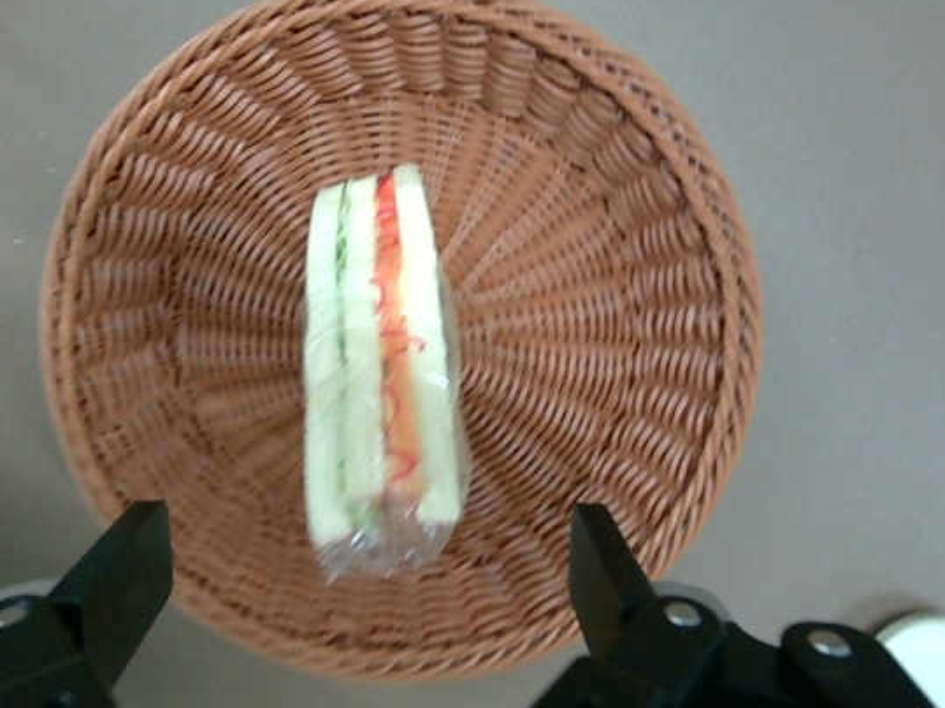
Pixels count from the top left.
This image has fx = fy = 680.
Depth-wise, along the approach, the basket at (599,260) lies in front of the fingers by 153 mm.
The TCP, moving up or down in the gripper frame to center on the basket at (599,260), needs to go 43 mm up.
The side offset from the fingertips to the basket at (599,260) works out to 91 mm to the right.
